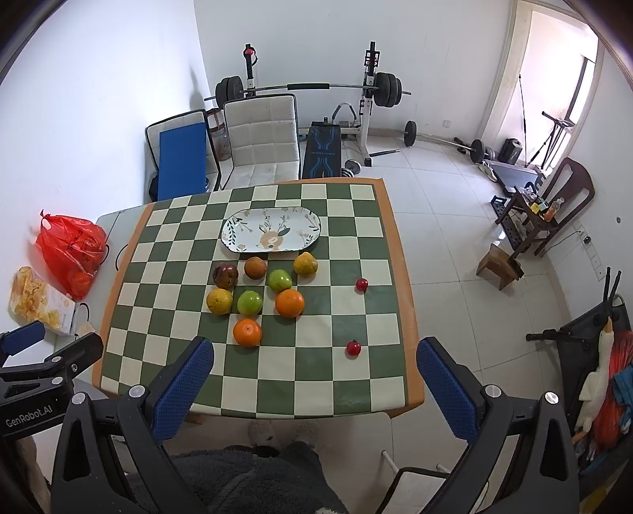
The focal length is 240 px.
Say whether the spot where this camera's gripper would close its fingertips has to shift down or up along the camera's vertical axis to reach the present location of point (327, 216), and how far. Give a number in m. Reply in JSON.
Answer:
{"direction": "up", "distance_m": 0.190}

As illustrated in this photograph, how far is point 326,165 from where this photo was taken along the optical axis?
176.2 cm

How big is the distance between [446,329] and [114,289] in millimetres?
1594

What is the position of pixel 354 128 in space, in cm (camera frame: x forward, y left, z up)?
(211.1, -39.5, 138.5)

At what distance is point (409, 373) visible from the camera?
47.8 cm

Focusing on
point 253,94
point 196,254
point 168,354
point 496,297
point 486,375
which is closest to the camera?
point 168,354

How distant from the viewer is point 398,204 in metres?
1.77

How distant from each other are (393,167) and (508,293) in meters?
1.46

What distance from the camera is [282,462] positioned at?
321 mm

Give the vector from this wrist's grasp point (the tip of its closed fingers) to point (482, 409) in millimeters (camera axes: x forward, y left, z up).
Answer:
(-71, -57, -12)

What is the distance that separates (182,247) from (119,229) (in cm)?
37.6

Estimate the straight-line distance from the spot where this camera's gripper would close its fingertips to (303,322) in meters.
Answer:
0.43

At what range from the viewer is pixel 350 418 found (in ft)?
3.31

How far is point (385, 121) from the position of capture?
2.20 m

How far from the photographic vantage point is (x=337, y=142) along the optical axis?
73.80 inches

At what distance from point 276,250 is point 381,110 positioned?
2314 millimetres

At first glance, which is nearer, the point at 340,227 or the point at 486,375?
the point at 340,227

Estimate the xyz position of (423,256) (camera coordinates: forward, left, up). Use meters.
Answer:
(1.519, -0.727, 0.079)

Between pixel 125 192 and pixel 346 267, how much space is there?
120.5cm

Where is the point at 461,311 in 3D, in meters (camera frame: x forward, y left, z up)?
(1.308, -0.914, -0.267)

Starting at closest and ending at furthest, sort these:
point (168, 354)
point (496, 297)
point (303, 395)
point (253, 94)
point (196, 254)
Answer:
point (303, 395), point (168, 354), point (196, 254), point (496, 297), point (253, 94)

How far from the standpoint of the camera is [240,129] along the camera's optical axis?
1.16m

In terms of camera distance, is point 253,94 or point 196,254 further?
point 253,94

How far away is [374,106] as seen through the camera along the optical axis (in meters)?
2.05

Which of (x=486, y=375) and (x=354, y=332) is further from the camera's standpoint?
(x=486, y=375)

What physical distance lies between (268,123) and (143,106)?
81.0 cm

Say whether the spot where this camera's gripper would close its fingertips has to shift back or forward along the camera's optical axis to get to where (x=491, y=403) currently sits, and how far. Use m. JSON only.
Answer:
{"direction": "back", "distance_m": 0.070}
